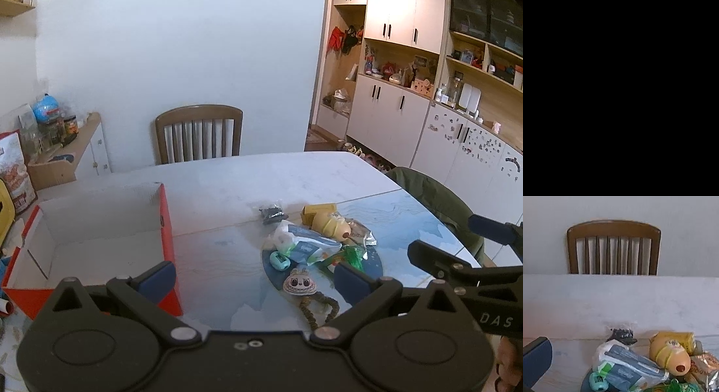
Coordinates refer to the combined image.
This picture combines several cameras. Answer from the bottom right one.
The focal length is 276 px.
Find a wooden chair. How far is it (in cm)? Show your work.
Pixel: (614, 248)
Edges: (566, 246), (660, 248)
Apparent size = √((660 − 566)² + (248 − 246)²) = 94 px
Actual size ≈ 45.2 cm
Depth = focal length × actual size / apparent size = 276 × 45.2 / 94 = 132.7 cm
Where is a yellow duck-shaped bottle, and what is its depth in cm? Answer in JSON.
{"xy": [671, 354], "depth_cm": 40.5}
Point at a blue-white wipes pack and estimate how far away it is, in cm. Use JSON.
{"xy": [634, 367], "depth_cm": 37.7}
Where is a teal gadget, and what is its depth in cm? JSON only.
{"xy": [599, 382], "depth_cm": 40.1}
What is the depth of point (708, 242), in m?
1.517
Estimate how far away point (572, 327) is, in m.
0.564
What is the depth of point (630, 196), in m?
1.369
